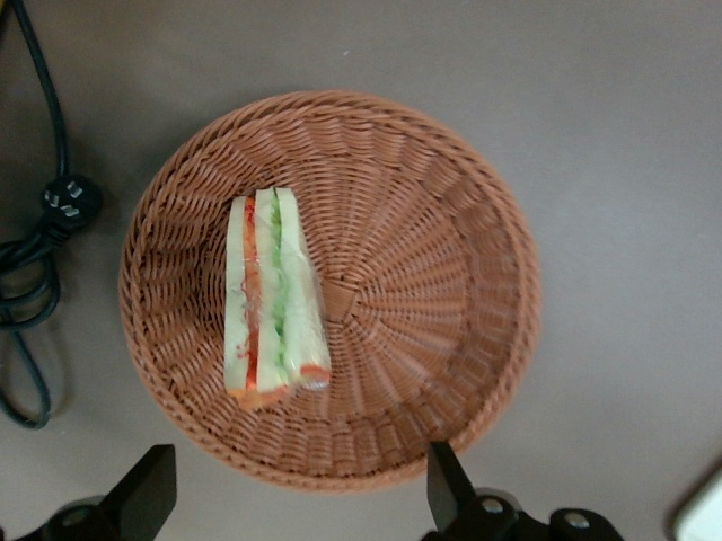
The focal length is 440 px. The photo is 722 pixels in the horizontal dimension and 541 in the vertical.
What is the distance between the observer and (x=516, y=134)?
0.331 m

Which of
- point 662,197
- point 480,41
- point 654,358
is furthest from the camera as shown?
point 654,358

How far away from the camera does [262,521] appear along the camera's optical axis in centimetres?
40.2

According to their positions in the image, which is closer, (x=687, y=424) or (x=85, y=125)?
(x=85, y=125)

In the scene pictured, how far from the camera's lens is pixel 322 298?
1.140 feet

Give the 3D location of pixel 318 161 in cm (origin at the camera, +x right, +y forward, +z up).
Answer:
(-3.4, 32.8, 8.6)

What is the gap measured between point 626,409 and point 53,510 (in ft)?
1.714

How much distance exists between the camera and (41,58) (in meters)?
0.317

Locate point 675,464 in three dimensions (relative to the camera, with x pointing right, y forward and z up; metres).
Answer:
(0.279, 0.390, -0.169)

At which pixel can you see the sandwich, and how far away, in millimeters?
[274, 300], 280 millimeters

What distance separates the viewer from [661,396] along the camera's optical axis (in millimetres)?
376

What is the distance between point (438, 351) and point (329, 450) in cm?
11.6

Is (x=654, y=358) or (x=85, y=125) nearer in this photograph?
(x=85, y=125)

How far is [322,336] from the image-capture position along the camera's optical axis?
0.920 feet

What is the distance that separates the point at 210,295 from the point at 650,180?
14.02 inches

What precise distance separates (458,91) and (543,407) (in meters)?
0.271

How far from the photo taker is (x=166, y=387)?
318 millimetres

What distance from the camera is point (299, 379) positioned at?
0.856ft
